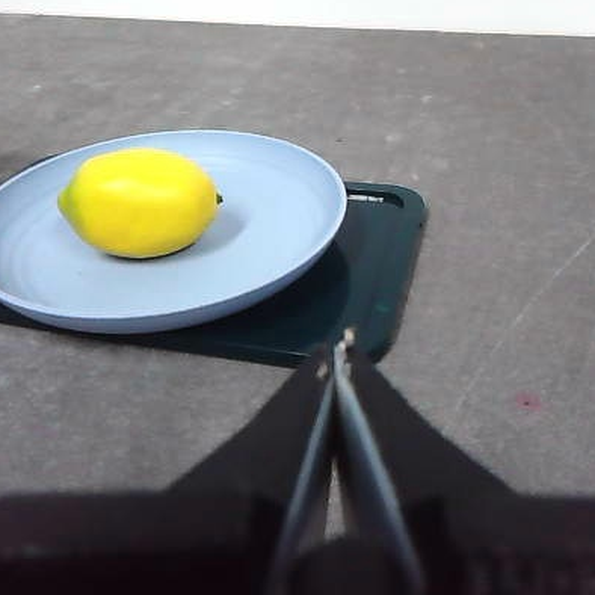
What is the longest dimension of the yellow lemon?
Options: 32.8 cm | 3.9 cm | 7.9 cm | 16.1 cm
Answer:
7.9 cm
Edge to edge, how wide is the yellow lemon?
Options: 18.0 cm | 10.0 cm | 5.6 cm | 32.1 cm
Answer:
5.6 cm
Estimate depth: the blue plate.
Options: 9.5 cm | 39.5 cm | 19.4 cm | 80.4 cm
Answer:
39.5 cm
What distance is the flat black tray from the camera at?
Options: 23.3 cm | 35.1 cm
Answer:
35.1 cm
